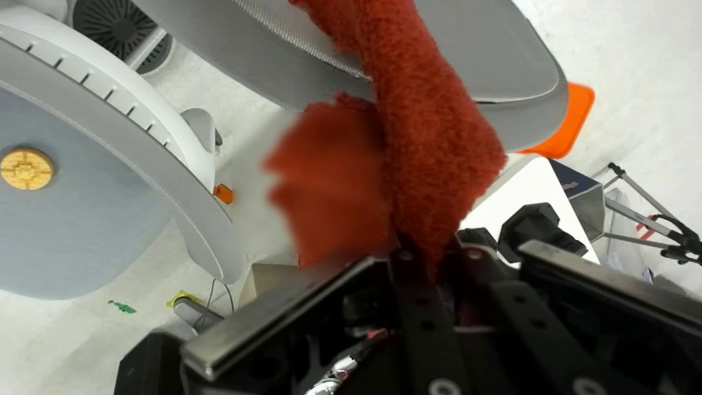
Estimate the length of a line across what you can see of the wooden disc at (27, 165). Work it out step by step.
Physical size ≈ 7.3 cm
Edge pixels: (27, 148), (27, 190)
Size in pixels = 190 − 148 = 42 px
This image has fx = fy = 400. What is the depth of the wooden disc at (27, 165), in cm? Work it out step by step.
Distance from the camera = focal length × physical size ÷ size in pixels = 400 × 7.3 ÷ 42 = 69.5 cm
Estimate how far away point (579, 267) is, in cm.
11.5
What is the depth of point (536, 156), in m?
0.81
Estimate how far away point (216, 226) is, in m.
0.39
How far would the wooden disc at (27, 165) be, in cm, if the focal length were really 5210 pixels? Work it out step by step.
Distance from the camera = focal length × physical size ÷ size in pixels = 5210 × 7.3 ÷ 42 = 905.5 cm
